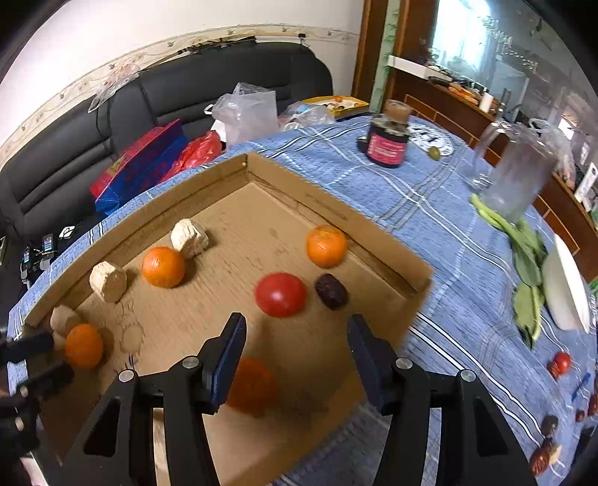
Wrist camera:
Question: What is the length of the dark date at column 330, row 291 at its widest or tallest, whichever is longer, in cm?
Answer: 2.7 cm

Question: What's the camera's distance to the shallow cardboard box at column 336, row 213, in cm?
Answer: 17.5 cm

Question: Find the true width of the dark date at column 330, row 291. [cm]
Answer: 1.8 cm

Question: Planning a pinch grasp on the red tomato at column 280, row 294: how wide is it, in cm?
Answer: 3.4 cm

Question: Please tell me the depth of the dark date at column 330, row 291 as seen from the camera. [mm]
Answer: 151 mm

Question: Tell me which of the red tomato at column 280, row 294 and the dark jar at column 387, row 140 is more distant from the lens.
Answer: the dark jar

